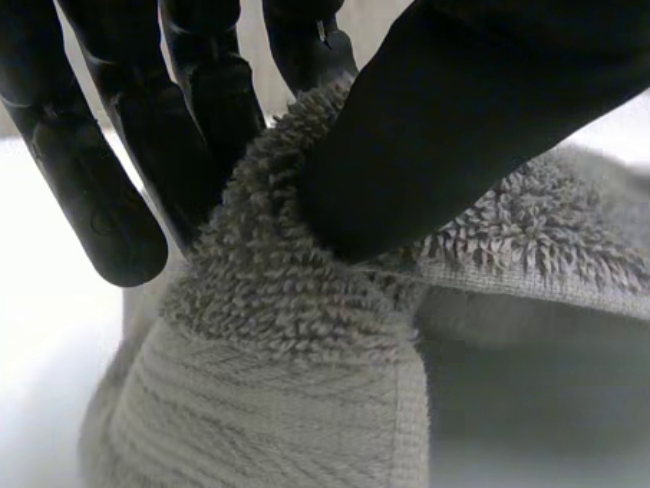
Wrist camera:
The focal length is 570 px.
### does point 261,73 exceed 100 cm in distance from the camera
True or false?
false

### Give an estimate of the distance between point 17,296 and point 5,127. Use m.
Around 0.347 m, point to point.

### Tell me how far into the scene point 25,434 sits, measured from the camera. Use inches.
It's 9.8 in away.

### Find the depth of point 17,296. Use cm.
It's about 34.9 cm away.

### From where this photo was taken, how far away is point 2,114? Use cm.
Looks like 60.5 cm.

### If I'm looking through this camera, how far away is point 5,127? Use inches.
Maybe 24.0 in.

